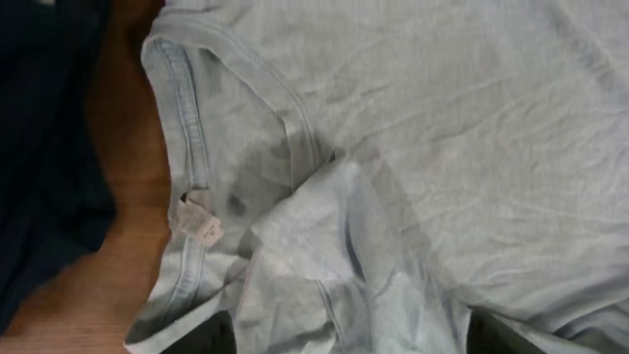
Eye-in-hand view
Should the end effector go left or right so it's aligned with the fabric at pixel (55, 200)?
Left.

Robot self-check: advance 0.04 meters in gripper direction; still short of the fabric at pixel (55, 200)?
Yes.

